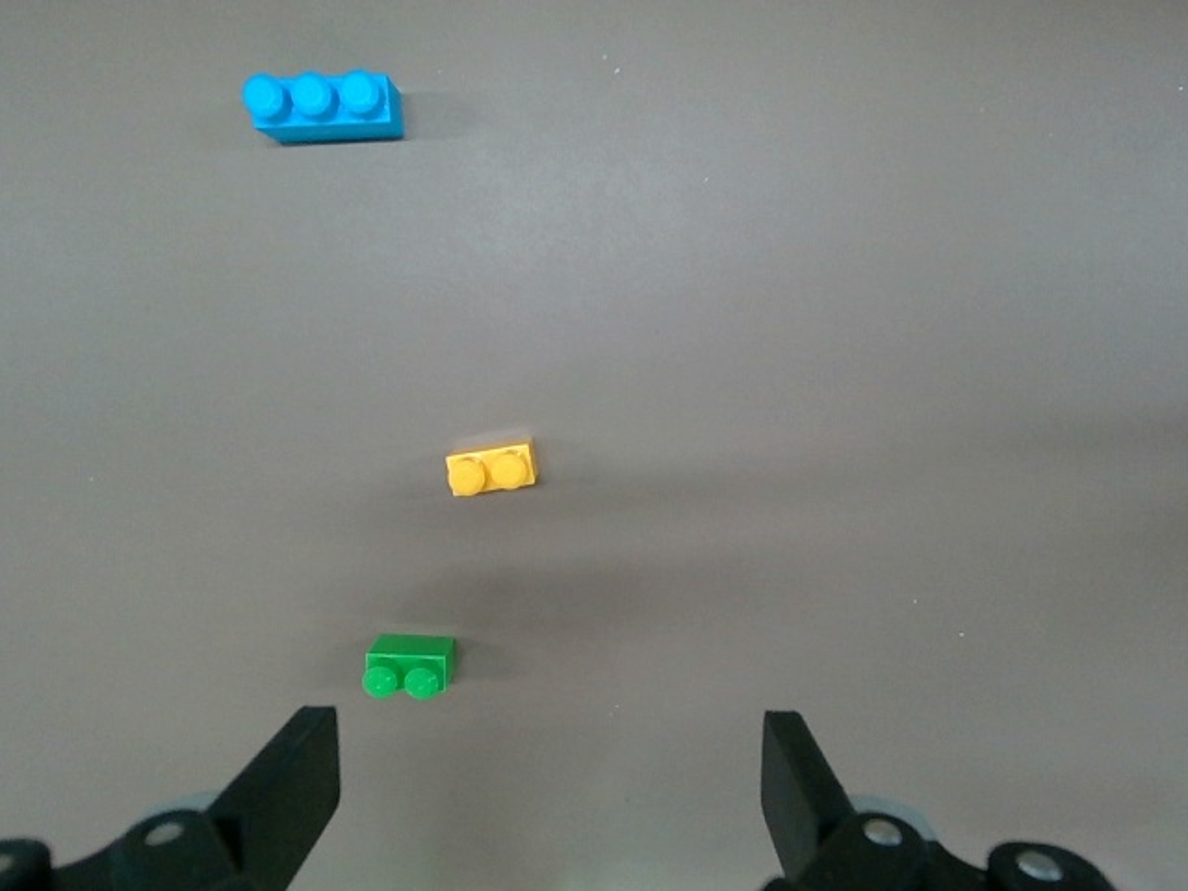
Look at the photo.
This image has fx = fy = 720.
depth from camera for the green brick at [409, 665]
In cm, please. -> 56.0 cm
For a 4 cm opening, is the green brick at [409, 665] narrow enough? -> Nope
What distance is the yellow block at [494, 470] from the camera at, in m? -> 0.530 m
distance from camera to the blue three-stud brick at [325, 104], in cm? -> 47.8 cm
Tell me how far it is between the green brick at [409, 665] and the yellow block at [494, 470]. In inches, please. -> 6.7 in
